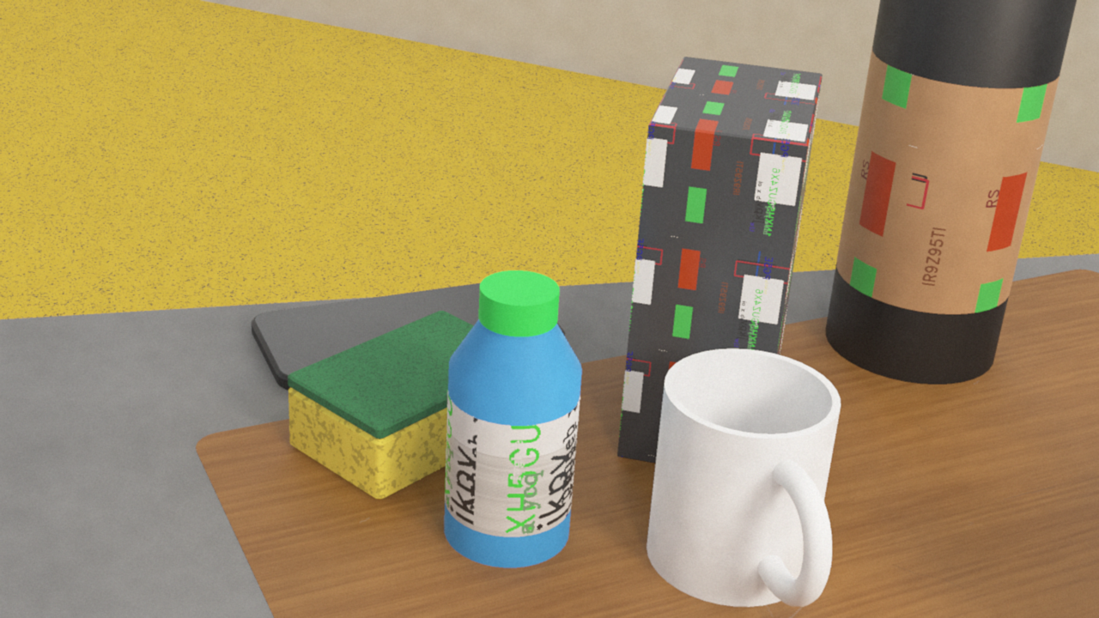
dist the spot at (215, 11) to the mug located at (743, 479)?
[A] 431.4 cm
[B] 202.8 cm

A

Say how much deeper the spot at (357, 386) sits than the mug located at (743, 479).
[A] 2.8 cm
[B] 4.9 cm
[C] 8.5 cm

C

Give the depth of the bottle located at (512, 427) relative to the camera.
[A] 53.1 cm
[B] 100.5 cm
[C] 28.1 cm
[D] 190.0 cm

A

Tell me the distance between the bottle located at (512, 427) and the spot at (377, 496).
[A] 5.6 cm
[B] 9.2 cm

B

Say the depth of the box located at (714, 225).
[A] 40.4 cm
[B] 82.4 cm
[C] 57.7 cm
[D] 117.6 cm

C

